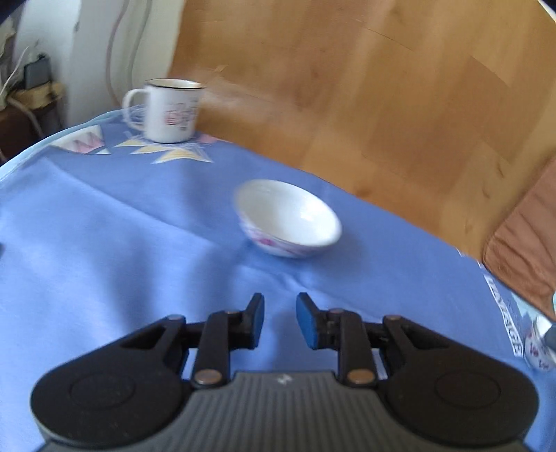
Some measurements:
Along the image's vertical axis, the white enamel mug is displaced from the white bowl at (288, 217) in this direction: up.
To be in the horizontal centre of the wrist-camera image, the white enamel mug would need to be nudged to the right.
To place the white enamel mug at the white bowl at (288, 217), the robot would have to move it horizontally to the right in the image.
